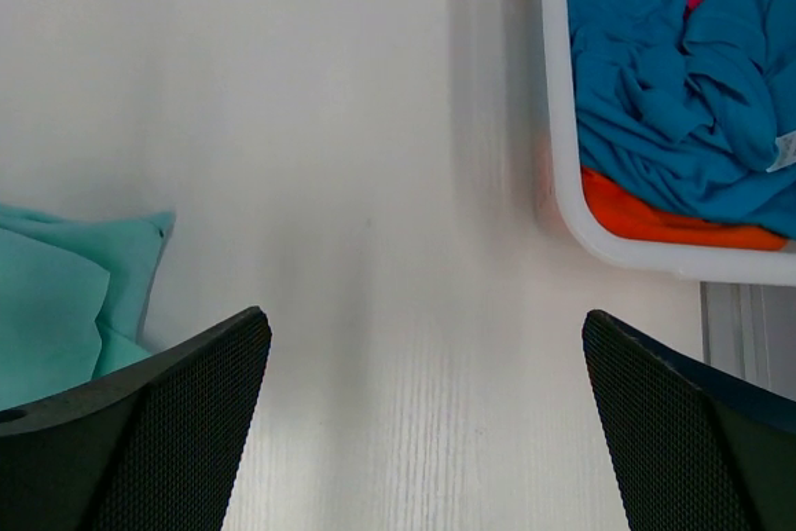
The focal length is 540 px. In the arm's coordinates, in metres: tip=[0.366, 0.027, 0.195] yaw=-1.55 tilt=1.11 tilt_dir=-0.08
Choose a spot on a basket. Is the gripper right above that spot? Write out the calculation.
Basket: at (650, 255)
Spot straight below the gripper: (365, 350)
Gap right in the image ≈ 0.126 m
Gap up in the image ≈ 0.042 m
Image right, in the arm's axes = (cos(yaw), sin(yaw)) = (cos(-1.55), sin(-1.55)) = (0.021, -1.000)
Image up, in the arm's axes = (-sin(yaw), cos(yaw)) = (1.000, 0.021)
Move = gap right * image right + gap up * image up = 0.126 * (0.021, -1.000) + 0.042 * (1.000, 0.021) = (0.045, -0.125) m
Target = tip + move = (0.366, 0.027) + (0.045, -0.125) = (0.411, -0.098) m
Distance to move = sqrt(0.045^2 + (-0.125)^2) = 0.133 m
Lined up (within 0.02 m)? 0.133 >= 0.02, so no
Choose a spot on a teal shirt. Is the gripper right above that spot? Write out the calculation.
Teal shirt: at (46, 318)
Spot straight below the gripper: (365, 350)
Gap right in the image ≈ -0.155 m
Gap up in the image ≈ 0.010 m
Image right, in the arm's axes = (cos(yaw), sin(yaw)) = (cos(-1.55), sin(-1.55)) = (0.021, -1.000)
Image up, in the arm's axes = (-sin(yaw), cos(yaw)) = (1.000, 0.021)
Move = gap right * image right + gap up * image up = -0.155 * (0.021, -1.000) + 0.010 * (1.000, 0.021) = (0.007, 0.155) m
Target = tip + move = (0.366, 0.027) + (0.007, 0.155) = (0.373, 0.182) m
Distance to move = sqrt(0.007^2 + 0.155^2) = 0.155 m
Lined up (within 0.02 m)? 0.155 >= 0.02, so no
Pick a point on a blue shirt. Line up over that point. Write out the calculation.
Blue shirt: at (705, 106)
Spot straight below the gripper: (365, 350)
Gap right in the image ≈ 0.190 m
Gap up in the image ≈ 0.142 m
Image right, in the arm's axes = (cos(yaw), sin(yaw)) = (cos(-1.55), sin(-1.55)) = (0.021, -1.000)
Image up, in the arm's axes = (-sin(yaw), cos(yaw)) = (1.000, 0.021)
Move = gap right * image right + gap up * image up = 0.190 * (0.021, -1.000) + 0.142 * (1.000, 0.021) = (0.146, -0.187) m
Target = tip + move = (0.366, 0.027) + (0.146, -0.187) = (0.512, -0.160) m
Distance to move = sqrt(0.146^2 + (-0.187)^2) = 0.237 m
Lined up before moving (within 0.02 m)? 0.237 >= 0.02, so no
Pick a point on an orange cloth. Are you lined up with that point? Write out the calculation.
Orange cloth: at (664, 218)
Spot straight below the gripper: (365, 350)
Gap right in the image ≈ 0.162 m
Gap up in the image ≈ 0.074 m
Image right, in the arm's axes = (cos(yaw), sin(yaw)) = (cos(-1.55), sin(-1.55)) = (0.021, -1.000)
Image up, in the arm's axes = (-sin(yaw), cos(yaw)) = (1.000, 0.021)
Move = gap right * image right + gap up * image up = 0.162 * (0.021, -1.000) + 0.074 * (1.000, 0.021) = (0.077, -0.160) m
Target = tip + move = (0.366, 0.027) + (0.077, -0.160) = (0.443, -0.133) m
Distance to move = sqrt(0.077^2 + (-0.160)^2) = 0.178 m
Lined up (within 0.02 m)? 0.178 >= 0.02, so no
